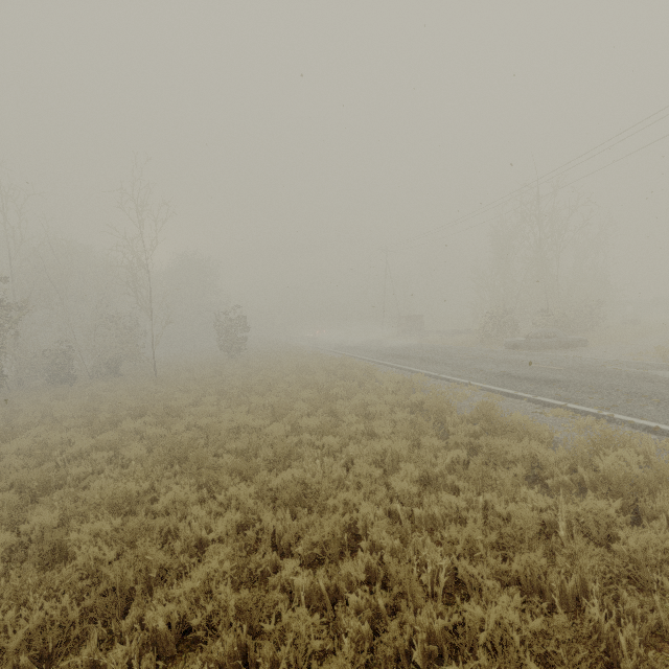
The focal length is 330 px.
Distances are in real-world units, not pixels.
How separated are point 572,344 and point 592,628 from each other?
19816 mm

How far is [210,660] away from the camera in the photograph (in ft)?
9.95

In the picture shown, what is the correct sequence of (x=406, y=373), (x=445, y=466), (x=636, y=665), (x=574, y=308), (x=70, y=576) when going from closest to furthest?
(x=636, y=665) < (x=70, y=576) < (x=445, y=466) < (x=406, y=373) < (x=574, y=308)

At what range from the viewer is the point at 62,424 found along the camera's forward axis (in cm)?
1188

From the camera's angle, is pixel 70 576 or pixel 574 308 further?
pixel 574 308

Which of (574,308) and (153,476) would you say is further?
(574,308)

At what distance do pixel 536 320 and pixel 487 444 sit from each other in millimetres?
19721

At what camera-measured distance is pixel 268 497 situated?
18.9ft

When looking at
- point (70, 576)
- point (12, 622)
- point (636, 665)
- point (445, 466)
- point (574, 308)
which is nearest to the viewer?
point (636, 665)

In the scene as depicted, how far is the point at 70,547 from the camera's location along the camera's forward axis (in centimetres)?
468

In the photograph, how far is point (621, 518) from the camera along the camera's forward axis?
4.29 meters

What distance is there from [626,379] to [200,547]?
12.7 metres

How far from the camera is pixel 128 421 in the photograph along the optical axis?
36.1ft

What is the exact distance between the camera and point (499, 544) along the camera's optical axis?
4.25 metres

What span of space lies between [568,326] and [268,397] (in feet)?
68.6

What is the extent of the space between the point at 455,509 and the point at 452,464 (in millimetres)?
1877

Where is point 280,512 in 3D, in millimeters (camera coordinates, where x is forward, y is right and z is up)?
(5281, -850, -2814)

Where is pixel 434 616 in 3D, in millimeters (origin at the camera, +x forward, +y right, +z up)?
(3262, 973, -2747)

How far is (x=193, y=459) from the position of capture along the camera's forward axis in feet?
24.7

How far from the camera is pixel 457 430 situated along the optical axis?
7.98 meters

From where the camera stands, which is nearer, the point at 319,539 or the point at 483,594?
the point at 483,594

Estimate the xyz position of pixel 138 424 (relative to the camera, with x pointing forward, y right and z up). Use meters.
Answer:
(10.80, -6.33, -2.92)
